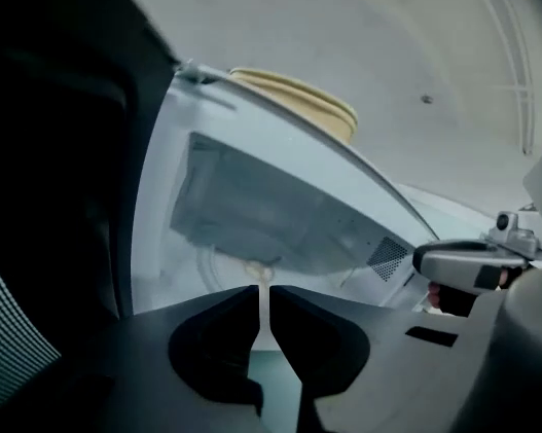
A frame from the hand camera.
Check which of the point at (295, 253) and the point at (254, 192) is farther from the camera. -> the point at (295, 253)
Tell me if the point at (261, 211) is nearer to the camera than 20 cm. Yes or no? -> no
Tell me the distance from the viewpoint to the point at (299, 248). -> about 44 cm
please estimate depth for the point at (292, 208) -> about 40 cm
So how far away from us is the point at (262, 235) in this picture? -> about 41 cm
